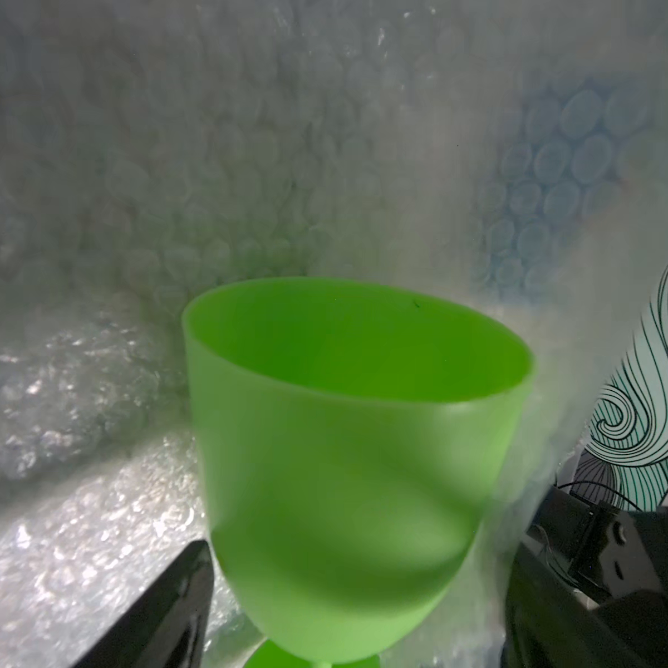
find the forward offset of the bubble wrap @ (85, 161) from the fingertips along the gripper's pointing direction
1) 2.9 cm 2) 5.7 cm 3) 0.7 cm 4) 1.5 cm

1

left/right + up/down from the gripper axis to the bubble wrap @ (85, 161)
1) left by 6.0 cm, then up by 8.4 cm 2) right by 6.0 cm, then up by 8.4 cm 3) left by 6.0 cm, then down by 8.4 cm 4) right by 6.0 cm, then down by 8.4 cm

1

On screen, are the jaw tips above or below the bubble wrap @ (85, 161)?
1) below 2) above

1

